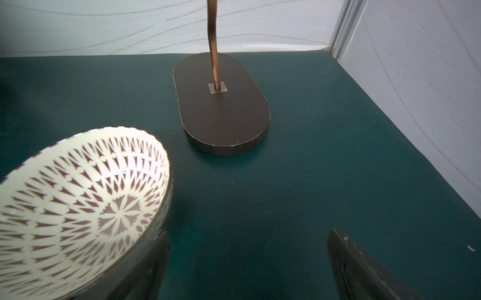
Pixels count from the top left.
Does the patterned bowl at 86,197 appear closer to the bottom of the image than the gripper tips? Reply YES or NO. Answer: NO
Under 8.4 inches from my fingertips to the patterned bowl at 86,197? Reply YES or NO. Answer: YES
